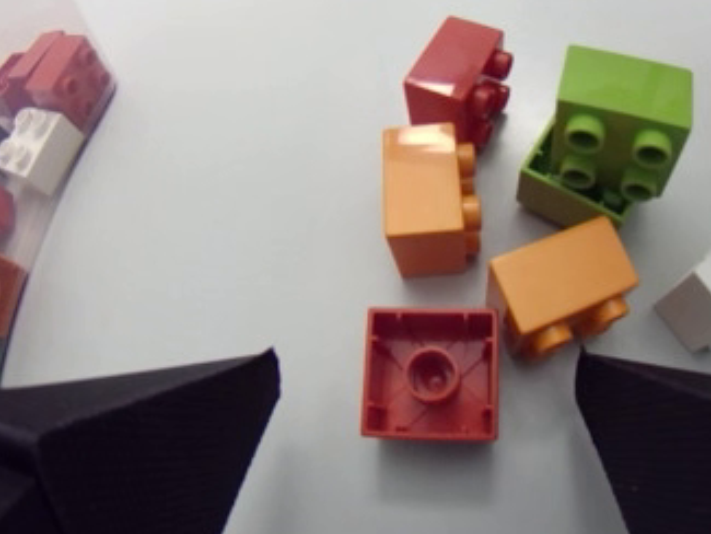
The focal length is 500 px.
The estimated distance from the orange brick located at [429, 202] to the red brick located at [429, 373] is 4.2 cm.
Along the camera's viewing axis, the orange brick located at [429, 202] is 11.8 cm out.
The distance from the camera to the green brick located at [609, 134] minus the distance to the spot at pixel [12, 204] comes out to -6.6 cm.
